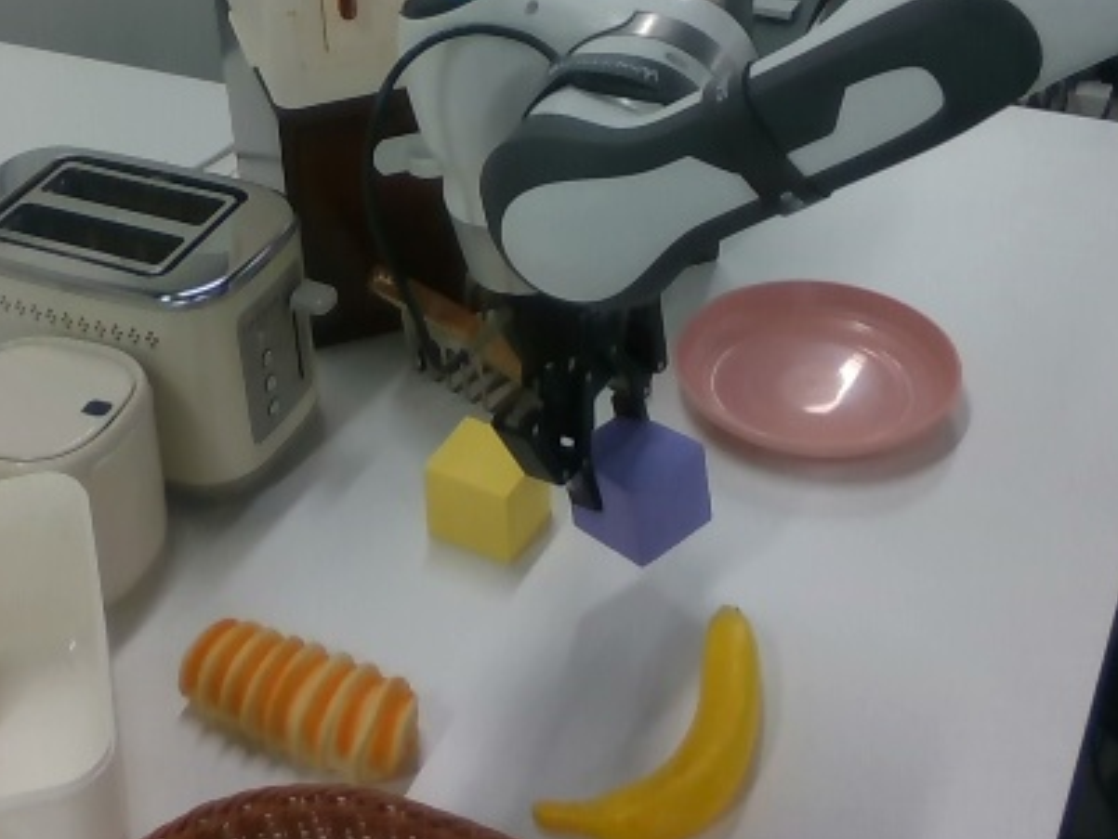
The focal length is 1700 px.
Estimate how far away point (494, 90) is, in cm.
84.1
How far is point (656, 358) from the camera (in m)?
1.028
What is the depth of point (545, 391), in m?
0.960
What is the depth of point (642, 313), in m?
1.014
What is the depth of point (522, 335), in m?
0.946
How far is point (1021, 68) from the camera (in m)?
0.652
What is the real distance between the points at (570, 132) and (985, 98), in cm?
17.6
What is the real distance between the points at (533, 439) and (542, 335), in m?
0.061
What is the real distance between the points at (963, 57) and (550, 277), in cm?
20.6
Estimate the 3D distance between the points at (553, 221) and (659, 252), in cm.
4.8
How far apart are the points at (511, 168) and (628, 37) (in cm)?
9.5
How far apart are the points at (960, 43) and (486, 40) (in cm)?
24.5
